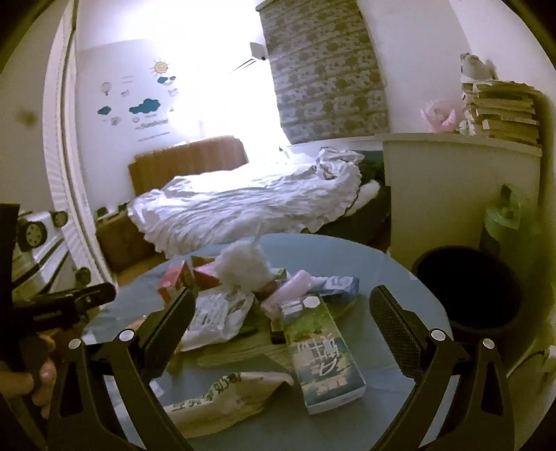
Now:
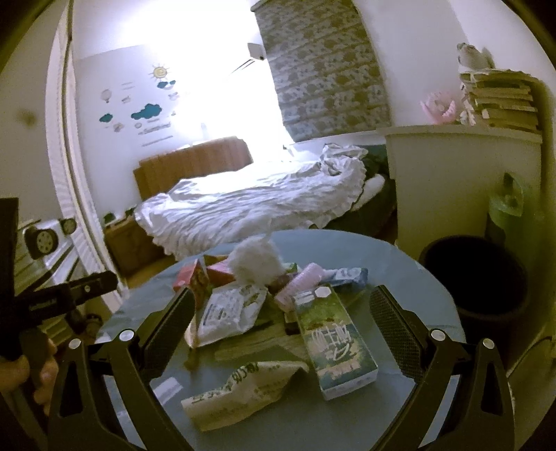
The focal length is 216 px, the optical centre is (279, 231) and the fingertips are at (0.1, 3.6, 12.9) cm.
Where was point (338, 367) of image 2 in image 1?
[324, 383]
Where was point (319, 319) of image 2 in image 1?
[306, 331]
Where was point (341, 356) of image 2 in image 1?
[327, 371]
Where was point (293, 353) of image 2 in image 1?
[278, 363]
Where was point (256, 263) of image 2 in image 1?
[244, 268]
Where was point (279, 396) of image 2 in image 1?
[262, 408]
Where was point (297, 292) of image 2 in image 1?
[285, 301]
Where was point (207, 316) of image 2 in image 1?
[192, 321]
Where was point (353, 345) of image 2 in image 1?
[341, 360]
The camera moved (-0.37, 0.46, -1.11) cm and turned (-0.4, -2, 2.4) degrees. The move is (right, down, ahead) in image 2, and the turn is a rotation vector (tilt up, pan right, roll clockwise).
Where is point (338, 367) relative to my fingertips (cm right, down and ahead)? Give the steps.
In image 1: (324, 383)
Lens distortion: too large to triangulate
Depth ≈ 14.6 cm
Right of the camera ≈ 4.9 cm
Down from the camera ≈ 11.1 cm
Offset = (right, down, depth) - fingertips = (4.9, 11.1, 14.6) - (0.1, 3.6, 12.9) = (4.8, 7.5, 1.7) cm
Between the fingers? no
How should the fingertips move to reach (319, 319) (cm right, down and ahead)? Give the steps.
In image 1: (306, 331)
Lens distortion: small
Without the rotation = (306, 331) rotated by (0.4, 2, -2.4) degrees = (318, 328)
Parallax in y = 328 - 319 = 9 px, too small to triangulate
Depth ≈ 19.6 cm
Right of the camera ≈ 3.9 cm
Down from the camera ≈ 8.6 cm
Offset = (right, down, depth) - fingertips = (3.9, 8.6, 19.6) - (0.1, 3.6, 12.9) = (3.8, 5.0, 6.7) cm
Between the fingers? no
